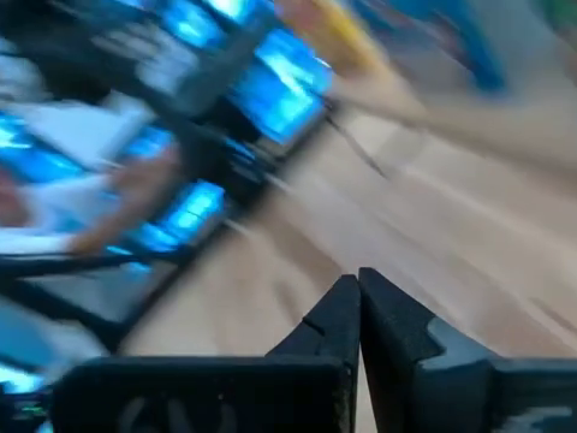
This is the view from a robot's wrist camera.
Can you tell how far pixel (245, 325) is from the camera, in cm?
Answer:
47.0 cm
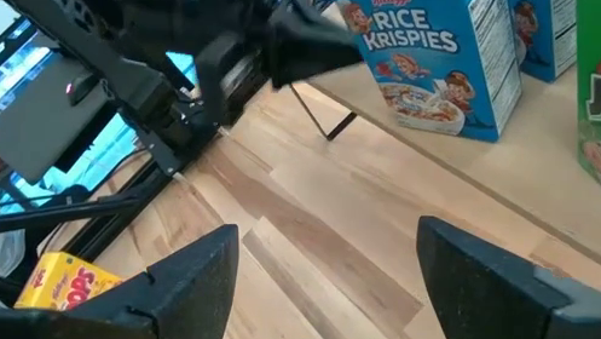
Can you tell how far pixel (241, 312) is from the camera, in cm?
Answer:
44.6 cm
